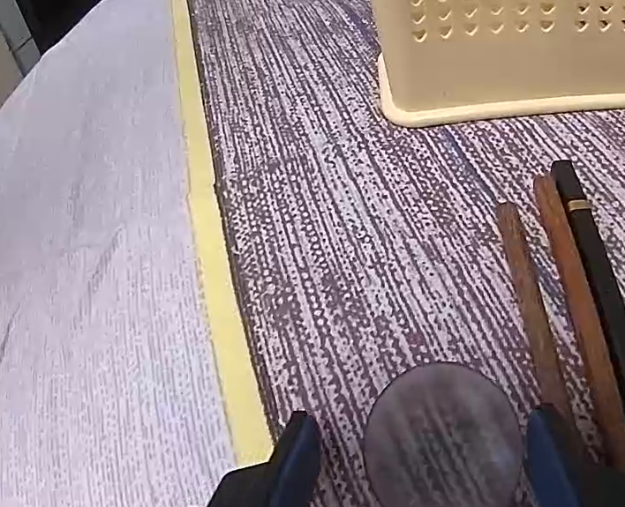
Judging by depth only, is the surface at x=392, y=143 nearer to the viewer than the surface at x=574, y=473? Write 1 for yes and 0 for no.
0
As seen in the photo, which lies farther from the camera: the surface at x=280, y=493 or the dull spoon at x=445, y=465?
the dull spoon at x=445, y=465
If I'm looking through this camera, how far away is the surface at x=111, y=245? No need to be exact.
20 cm
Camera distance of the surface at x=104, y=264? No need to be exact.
19 cm
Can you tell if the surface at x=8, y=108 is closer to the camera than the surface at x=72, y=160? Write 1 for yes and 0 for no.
0
